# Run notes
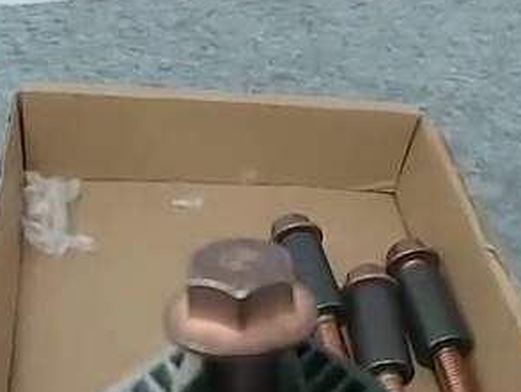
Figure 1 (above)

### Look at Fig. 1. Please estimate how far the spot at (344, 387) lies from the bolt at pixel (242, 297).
1.8 centimetres.

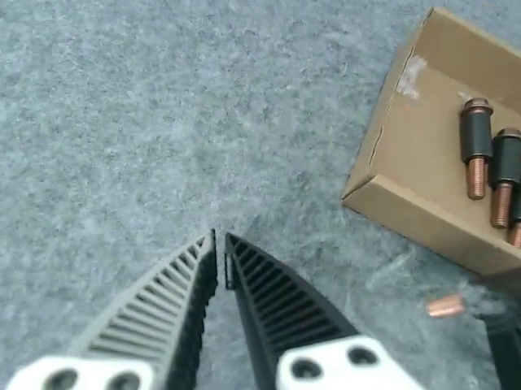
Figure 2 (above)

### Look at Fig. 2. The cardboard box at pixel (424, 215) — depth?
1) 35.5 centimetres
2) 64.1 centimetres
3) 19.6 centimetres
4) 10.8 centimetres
3

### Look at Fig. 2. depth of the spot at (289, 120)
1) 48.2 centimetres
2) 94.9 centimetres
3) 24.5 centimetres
3

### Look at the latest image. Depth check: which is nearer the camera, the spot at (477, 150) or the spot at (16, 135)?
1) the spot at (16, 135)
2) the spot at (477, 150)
1

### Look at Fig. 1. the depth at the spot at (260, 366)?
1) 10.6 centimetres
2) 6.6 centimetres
1

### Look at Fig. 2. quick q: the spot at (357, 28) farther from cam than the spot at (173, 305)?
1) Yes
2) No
1

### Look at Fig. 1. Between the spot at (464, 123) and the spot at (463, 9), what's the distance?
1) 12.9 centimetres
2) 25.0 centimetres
1

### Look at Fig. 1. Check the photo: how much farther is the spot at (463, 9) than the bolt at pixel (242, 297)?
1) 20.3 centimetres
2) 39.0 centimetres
2

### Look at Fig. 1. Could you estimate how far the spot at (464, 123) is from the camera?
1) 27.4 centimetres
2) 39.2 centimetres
2

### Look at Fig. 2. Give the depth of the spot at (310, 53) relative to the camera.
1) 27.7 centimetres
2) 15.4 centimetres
1

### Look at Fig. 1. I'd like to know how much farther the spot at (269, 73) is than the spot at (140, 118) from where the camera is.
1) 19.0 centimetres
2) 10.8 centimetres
2

